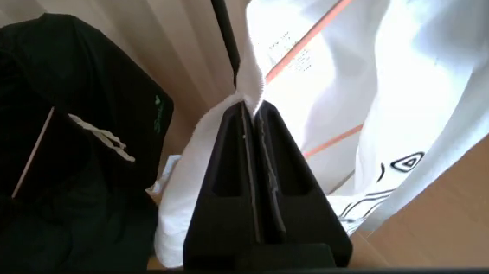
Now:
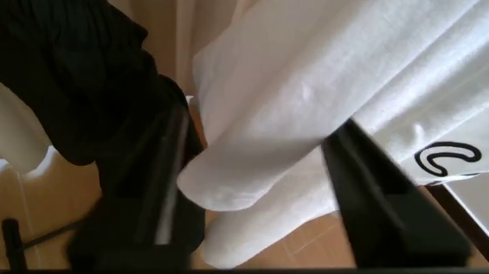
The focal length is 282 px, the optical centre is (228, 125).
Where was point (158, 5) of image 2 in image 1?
[161, 53]
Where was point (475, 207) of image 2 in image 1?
out of view
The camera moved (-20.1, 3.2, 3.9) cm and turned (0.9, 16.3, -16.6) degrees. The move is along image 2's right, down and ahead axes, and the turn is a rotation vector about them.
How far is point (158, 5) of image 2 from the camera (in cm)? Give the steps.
Same point in image 1: (161, 53)
Lens distortion: small
With the camera's turn undone = (161, 53) rotated by (-0.9, -16.3, 16.6) degrees = (96, 20)
Disparity in x = 96 - 158 = -62 px
Pixels from centre = 96 - 228 = -132 px
Depth = (focal length × move right - pixels from centre × move ahead) / disparity = (282 × (-20.1) - (-132) × 3.9) / (-62) = (-5668.2 - (-514.8)) / (-62) = -5153.4 / (-62) = 83.1 cm
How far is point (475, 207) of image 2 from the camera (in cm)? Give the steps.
Same point in image 1: out of view, so can't triangulate
Depth ≈ 125.7 cm
